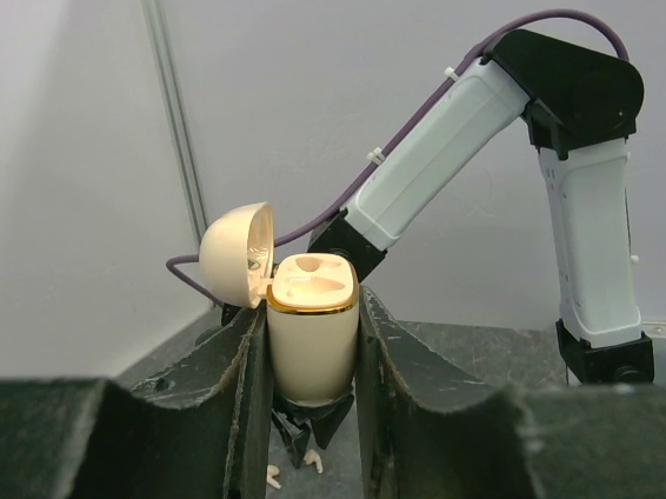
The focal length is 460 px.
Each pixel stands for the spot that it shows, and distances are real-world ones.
> Distance, the point at <623, 91> to the point at <333, 165>?
21.8 inches
> Let me know the depth of the point at <333, 165>.
33.9 inches
> how far is the point at <1, 58> from the point at <138, 267> in real life
16.0 inches
> Is the point at <623, 91> farther from the camera than the point at <1, 58>?
No
> How far is the point at <138, 267> from me, looking through this camera?
34.7 inches
> 6 inches — is the point at <594, 110> closer than that to the camera?
No
> Camera-to-point at <21, 411> range?
1.2 inches
> Quick one: depth of the point at <432, 81>?
29.4 inches
